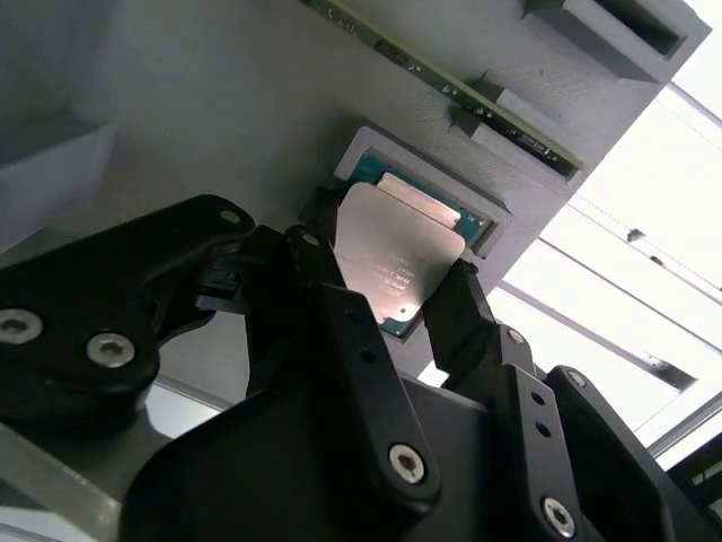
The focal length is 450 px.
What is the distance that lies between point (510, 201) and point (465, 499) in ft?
0.352

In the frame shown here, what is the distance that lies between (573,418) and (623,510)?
2.2 centimetres

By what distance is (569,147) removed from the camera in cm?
12.0

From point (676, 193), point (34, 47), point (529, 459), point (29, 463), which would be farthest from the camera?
point (676, 193)

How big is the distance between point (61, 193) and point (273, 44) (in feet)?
0.255

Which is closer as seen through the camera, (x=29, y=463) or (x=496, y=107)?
(x=29, y=463)

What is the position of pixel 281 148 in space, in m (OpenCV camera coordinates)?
(-0.025, -0.039, 0.145)

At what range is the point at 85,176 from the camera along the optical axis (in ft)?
0.470

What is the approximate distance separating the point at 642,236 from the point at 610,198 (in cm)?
2.2

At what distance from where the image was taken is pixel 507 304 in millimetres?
180

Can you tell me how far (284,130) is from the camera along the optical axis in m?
0.143

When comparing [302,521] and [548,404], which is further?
[548,404]

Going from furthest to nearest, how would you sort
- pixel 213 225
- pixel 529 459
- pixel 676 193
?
1. pixel 676 193
2. pixel 213 225
3. pixel 529 459

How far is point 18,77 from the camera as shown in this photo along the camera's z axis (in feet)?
0.446

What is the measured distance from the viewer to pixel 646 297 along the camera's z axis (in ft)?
0.590

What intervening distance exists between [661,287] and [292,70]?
0.534 ft

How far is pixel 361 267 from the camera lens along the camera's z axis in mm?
145

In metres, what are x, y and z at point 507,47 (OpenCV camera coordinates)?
(0.043, -0.065, 0.130)

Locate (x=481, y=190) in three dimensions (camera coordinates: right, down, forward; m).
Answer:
(0.041, -0.026, 0.149)

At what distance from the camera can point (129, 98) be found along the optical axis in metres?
0.138

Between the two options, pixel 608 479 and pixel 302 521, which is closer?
pixel 302 521

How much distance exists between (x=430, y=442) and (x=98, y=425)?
0.051 metres

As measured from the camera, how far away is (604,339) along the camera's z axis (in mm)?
189
